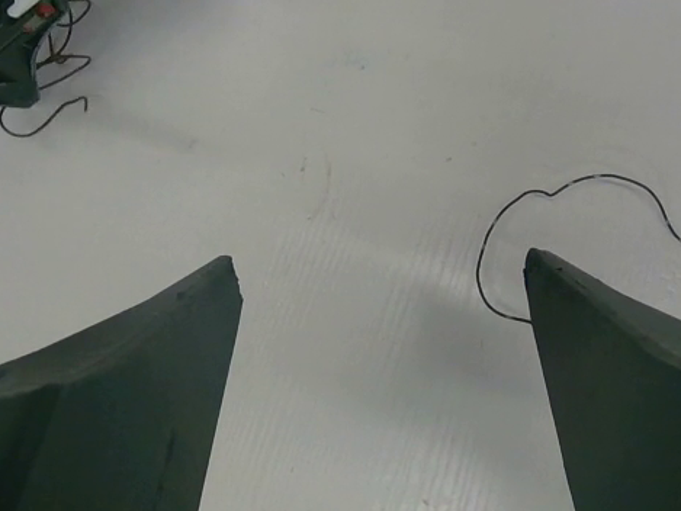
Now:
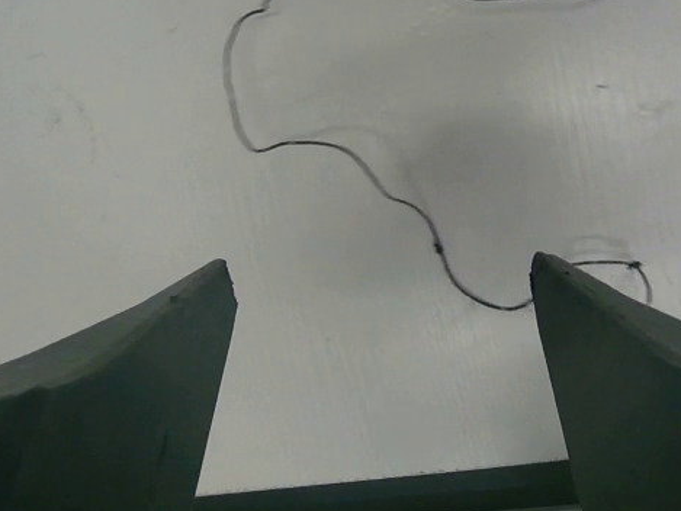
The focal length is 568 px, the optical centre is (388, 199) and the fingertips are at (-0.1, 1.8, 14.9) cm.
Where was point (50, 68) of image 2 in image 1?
[325, 128]
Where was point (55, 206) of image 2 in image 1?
[253, 236]
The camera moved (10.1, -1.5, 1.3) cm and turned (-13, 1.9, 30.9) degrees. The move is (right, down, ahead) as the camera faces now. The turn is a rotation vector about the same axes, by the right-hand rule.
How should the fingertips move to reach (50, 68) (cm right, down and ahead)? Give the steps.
Same point in image 1: (325, 128)
Lens distortion: small
With the camera's turn undone = (325, 128) rotated by (13, -1.9, -30.9) degrees = (239, 48)
Disparity in x = 239 - 50 = 189 px
Pixels from centre = 239 - 388 = -149 px
Depth = (focal length × move right - pixels from centre × move ahead) / disparity = (568 × 10.1 - (-149) × 1.3) / 189 = (5736.8 - (-193.7)) / 189 = 5930.5 / 189 = 31.4 cm
Right of the camera ≈ -18.9 cm
Down from the camera ≈ -7.3 cm
From the fingertips = (right, down, depth) - fingertips = (-18.9, -7.3, 31.4) - (-0.1, 1.8, 14.9) = (-18.8, -9.1, 16.5) cm
Between the fingers? no
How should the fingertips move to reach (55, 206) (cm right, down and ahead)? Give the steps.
Same point in image 1: (253, 236)
Lens distortion: small
With the camera's turn undone = (253, 236) rotated by (13, -1.9, -30.9) degrees = (239, 182)
Disparity in x = 239 - 55 = 184 px
Pixels from centre = 239 - 388 = -149 px
Depth = (focal length × move right - pixels from centre × move ahead) / disparity = (568 × 10.1 - (-149) × 1.3) / 184 = (5736.8 - (-193.7)) / 184 = 5930.5 / 184 = 32.2 cm
Right of the camera = (x - centre x) × depth / focal length = (55 - 388) × 32.2 / 568 = -18.9 cm
Down from the camera = (y - centre y) × depth / focal length = (206 - 199) × 32.2 / 568 = 0.4 cm
From the fingertips = (right, down, depth) - fingertips = (-18.9, 0.4, 32.2) - (-0.1, 1.8, 14.9) = (-18.8, -1.4, 17.3) cm
Between the fingers? no
